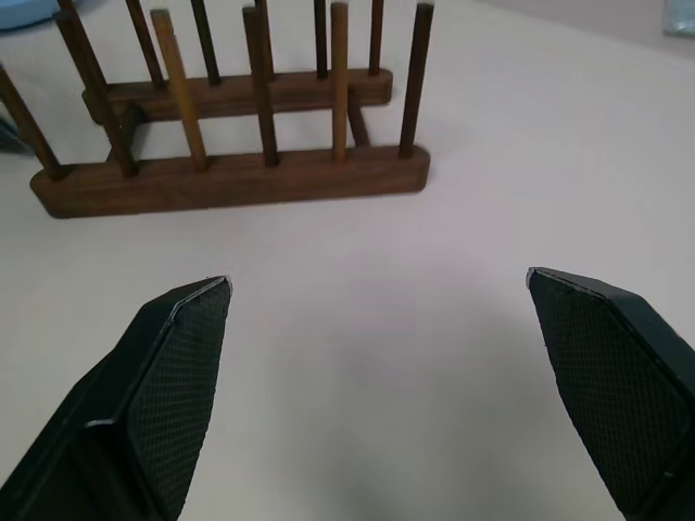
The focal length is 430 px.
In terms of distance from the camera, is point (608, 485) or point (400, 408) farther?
point (400, 408)

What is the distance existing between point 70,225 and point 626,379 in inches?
10.42

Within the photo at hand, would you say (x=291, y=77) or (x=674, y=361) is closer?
(x=674, y=361)

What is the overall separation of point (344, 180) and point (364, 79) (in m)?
0.107

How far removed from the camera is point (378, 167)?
0.237m

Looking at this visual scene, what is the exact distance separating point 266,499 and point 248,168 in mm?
165

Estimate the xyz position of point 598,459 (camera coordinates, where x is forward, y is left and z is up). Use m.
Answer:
(0.075, -0.046, -0.035)

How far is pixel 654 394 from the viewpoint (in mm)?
62

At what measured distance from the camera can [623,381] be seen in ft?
0.224

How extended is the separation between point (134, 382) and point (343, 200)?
0.197 meters

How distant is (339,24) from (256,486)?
0.621 feet

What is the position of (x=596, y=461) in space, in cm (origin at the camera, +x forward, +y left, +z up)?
(7.6, -4.6, -3.6)

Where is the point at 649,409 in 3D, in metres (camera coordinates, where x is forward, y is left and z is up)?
(0.063, -0.046, -0.022)

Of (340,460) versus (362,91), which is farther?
(362,91)

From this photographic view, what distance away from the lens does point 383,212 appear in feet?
0.789

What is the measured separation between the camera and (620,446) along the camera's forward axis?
69 millimetres

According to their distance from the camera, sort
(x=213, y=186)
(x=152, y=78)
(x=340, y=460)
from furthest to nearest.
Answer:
(x=152, y=78) > (x=213, y=186) > (x=340, y=460)

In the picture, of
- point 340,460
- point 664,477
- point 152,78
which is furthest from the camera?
point 152,78

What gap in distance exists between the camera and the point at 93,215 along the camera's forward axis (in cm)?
24.1

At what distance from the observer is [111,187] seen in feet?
0.748

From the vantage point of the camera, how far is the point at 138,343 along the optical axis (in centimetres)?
6.6

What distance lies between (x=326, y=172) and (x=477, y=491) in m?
0.166

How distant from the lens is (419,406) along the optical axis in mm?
156
